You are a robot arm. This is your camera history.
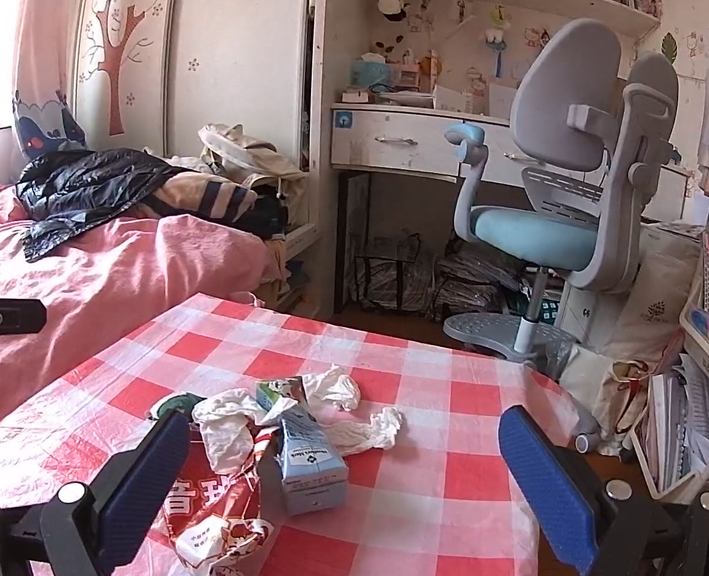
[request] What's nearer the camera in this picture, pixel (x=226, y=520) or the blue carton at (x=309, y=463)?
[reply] Pixel (x=226, y=520).
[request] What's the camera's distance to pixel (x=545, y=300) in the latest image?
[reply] 50.7 inches.
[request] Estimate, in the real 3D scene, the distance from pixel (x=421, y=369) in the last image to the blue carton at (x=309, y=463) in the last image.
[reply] 8.8 inches.
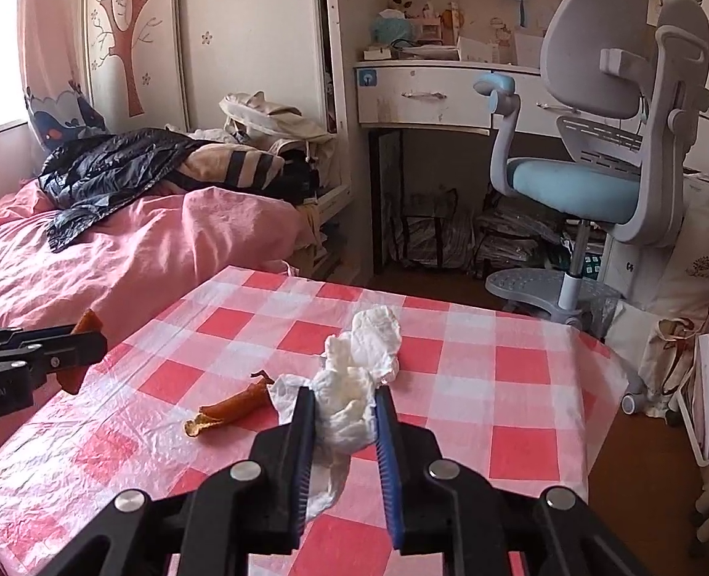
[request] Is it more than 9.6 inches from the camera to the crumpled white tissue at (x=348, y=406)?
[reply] No.
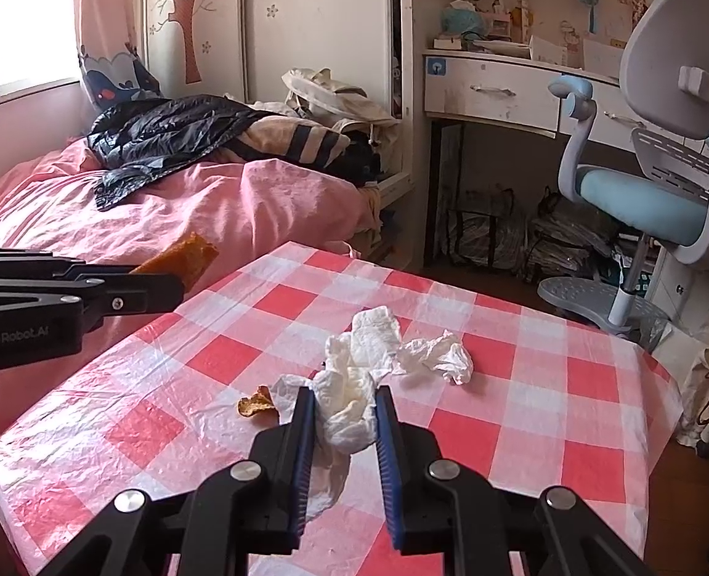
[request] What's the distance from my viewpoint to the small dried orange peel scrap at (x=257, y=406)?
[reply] 10.9 inches.
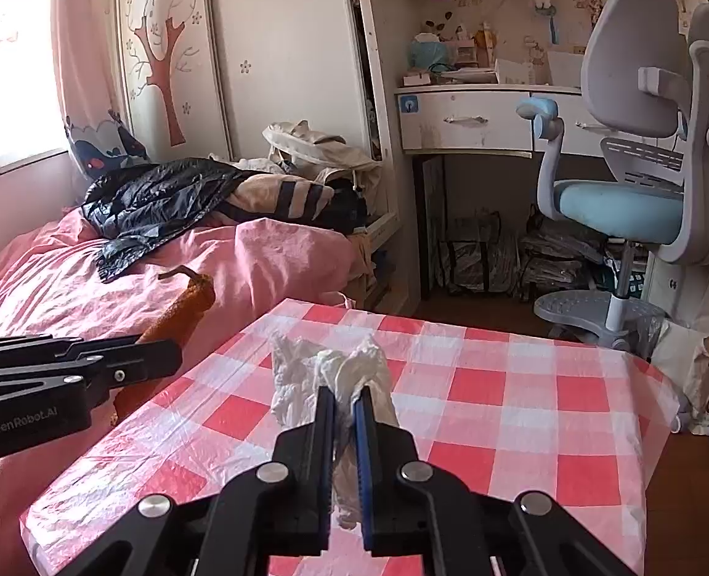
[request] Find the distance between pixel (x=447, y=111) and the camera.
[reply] 40.0 inches.
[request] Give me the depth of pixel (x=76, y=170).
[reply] 45.6 inches.
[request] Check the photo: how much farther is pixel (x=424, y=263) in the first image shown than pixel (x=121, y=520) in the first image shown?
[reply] 56.0 inches.
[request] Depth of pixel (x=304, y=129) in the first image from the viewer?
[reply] 45.4 inches.
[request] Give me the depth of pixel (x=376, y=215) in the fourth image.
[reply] 44.8 inches.
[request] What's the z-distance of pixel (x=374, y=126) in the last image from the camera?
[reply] 44.0 inches.
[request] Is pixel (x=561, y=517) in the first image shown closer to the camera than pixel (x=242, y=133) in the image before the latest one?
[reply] Yes.
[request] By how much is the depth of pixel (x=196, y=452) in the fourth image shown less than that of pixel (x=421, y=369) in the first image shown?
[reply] 4.3 inches.
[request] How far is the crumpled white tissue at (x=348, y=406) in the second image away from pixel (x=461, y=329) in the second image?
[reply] 12.6 inches.
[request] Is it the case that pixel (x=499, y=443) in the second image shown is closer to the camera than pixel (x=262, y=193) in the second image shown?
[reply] Yes.
